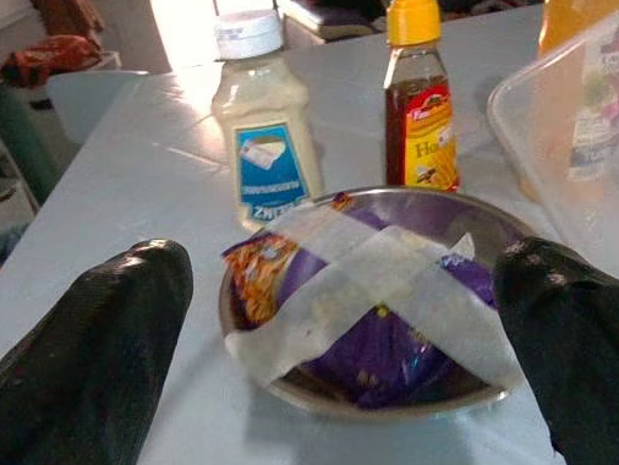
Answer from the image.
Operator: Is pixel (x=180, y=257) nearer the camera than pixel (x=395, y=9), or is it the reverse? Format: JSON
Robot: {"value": "pixel (x=180, y=257)"}
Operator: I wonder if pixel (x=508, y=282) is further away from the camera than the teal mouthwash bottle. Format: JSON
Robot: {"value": null}
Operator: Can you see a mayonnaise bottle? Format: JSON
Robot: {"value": true}
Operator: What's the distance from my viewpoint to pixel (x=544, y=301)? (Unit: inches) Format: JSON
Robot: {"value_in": 3.2}
